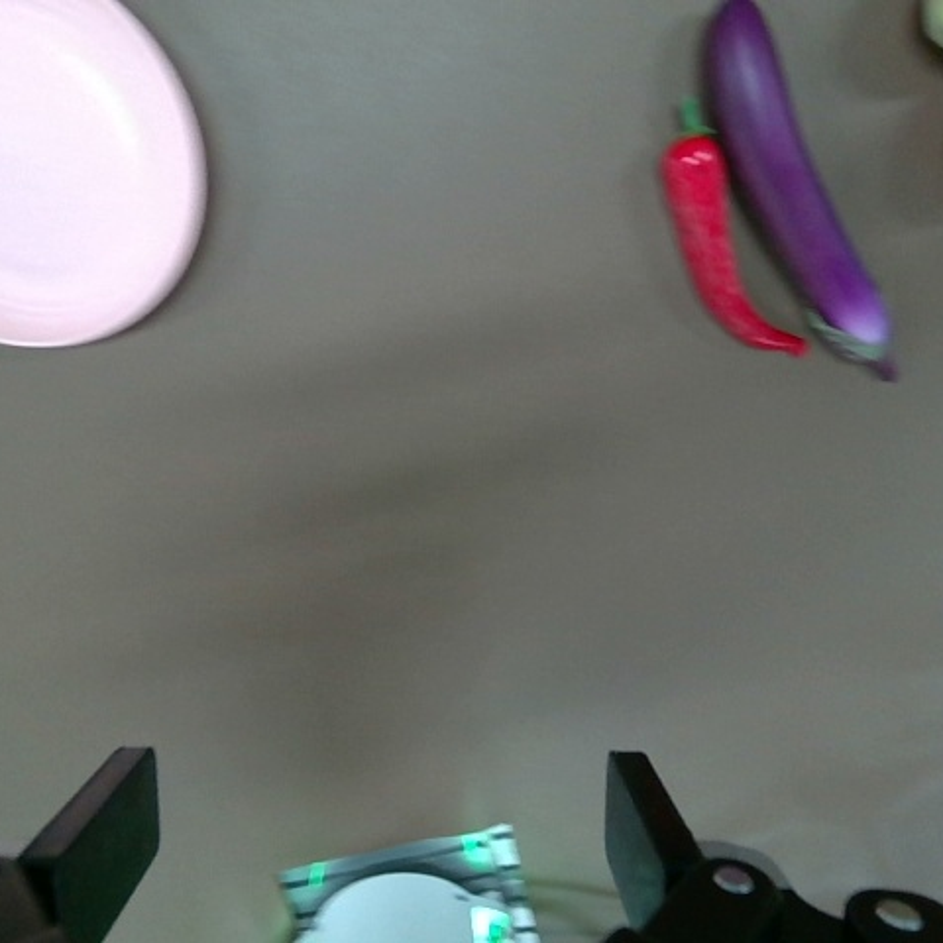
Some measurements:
> Gripper needs to go left or right to reach the pink plate near x=0, y=152?
[a] right
[b] left
b
> How far ahead of the fingertips, in the direction they point, is the red chili near x=694, y=167?
[a] 10.9 inches
[b] 1.1 inches
[c] 2.3 inches
[d] 5.0 inches
a
> Which side would I find the eggplant near x=751, y=109 on relative to my fingers, left or right?
[a] left
[b] right
b
> Is the tool tip left of the red chili near x=694, y=167?
[a] No
[b] Yes
b
> In the gripper's camera frame: up or down to point at the pink plate near x=0, y=152?
[a] down
[b] up
b
